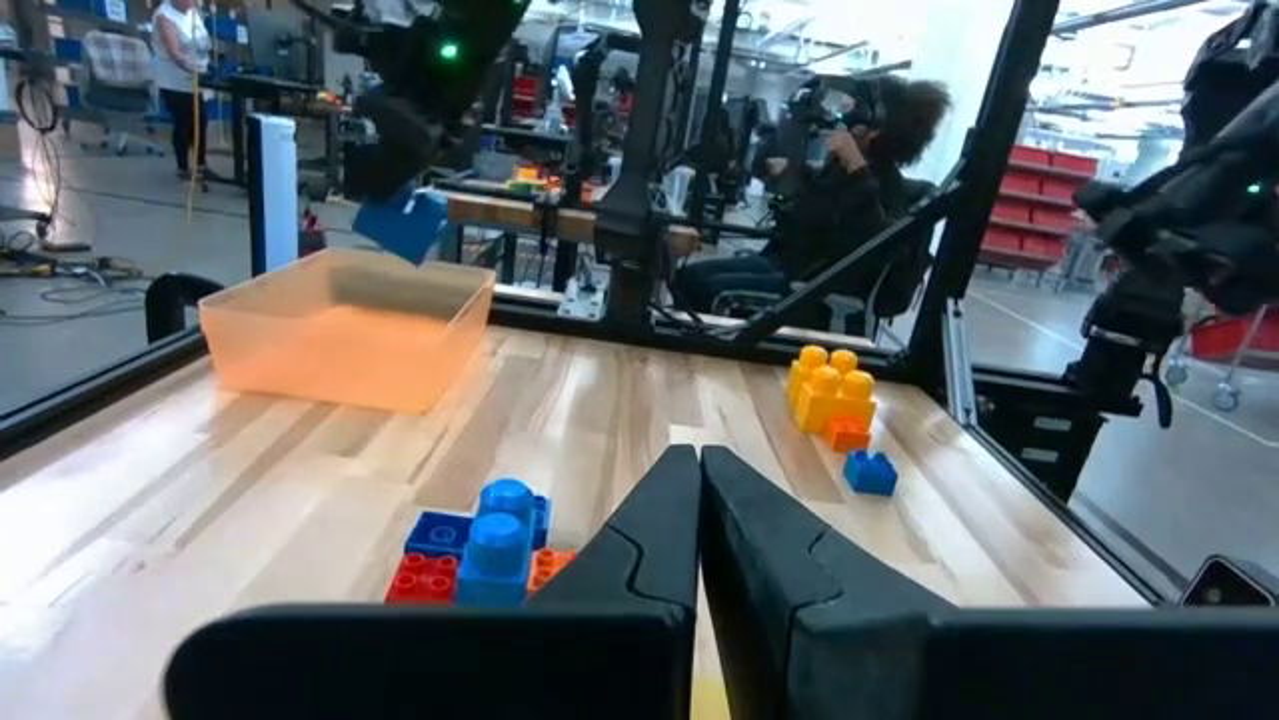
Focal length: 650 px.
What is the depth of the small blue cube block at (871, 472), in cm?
48.8
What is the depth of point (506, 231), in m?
1.746
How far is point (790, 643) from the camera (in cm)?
6.1
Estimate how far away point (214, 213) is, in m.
4.355
